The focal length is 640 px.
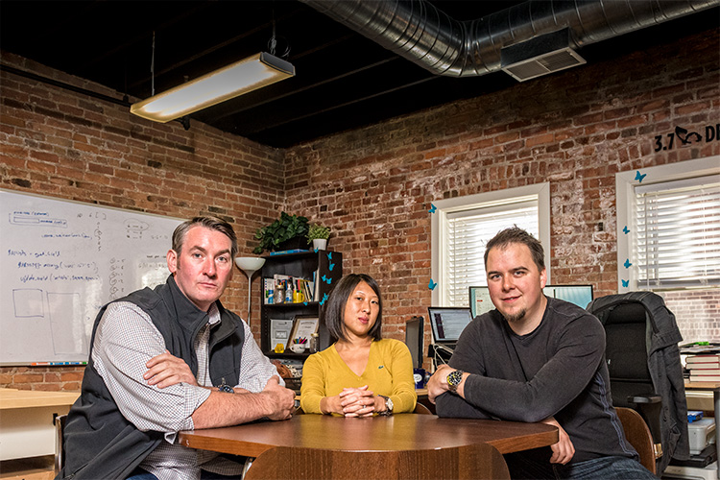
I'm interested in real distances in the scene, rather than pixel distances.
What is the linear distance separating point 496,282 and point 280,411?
0.85 meters

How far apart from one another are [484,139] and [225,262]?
12.6 feet

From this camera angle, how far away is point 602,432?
2.07 meters

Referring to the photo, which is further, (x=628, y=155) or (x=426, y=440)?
(x=628, y=155)

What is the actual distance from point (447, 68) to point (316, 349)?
10.00 ft

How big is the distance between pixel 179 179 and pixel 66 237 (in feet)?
4.24

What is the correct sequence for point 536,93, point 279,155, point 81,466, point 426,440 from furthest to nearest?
point 279,155 → point 536,93 → point 81,466 → point 426,440

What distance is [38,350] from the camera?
4.96 meters

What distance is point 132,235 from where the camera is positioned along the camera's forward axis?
5.66 meters

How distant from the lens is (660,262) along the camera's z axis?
466 cm

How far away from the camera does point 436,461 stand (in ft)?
4.57

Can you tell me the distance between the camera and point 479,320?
2381mm

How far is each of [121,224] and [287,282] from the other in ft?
5.70

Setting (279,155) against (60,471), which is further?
(279,155)

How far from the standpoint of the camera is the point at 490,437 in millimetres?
1638

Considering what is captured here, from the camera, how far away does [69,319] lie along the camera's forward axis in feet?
16.9

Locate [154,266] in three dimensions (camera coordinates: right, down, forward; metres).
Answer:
(-1.86, 0.24, 5.76)

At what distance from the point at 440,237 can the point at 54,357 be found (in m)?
3.36

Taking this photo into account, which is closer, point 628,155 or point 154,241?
point 628,155

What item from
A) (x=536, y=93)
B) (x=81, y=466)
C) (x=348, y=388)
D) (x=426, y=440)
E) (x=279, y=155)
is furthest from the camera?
(x=279, y=155)

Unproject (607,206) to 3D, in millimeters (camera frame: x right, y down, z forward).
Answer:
(1874, -251, 4844)

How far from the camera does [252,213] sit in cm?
680

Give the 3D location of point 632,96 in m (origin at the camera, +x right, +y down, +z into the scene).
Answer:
(2.06, -1.08, 4.83)
